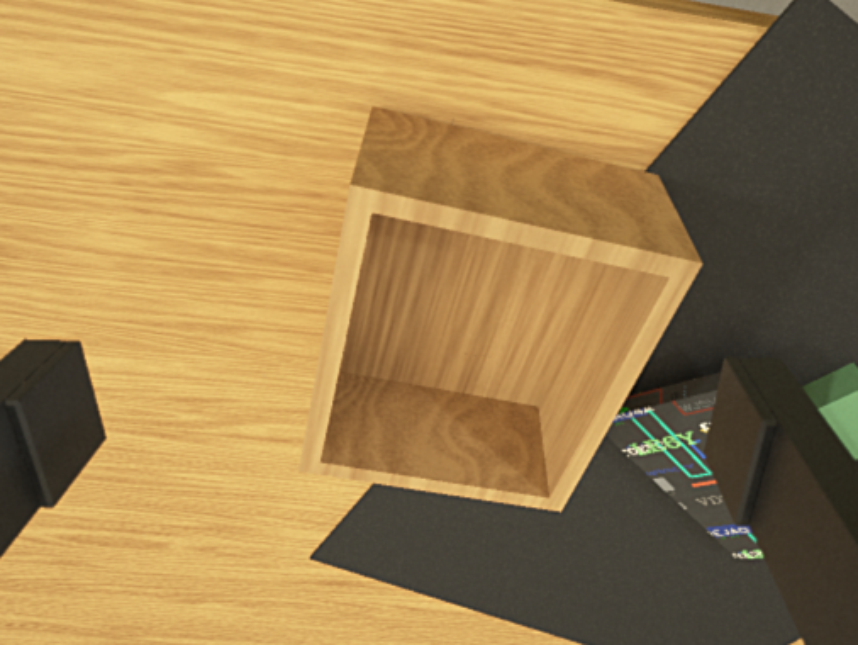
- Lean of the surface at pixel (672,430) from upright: 74°
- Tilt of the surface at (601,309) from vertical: 0°
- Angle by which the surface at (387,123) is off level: 90°
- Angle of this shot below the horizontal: 49°
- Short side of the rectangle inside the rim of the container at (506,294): 0.099 m
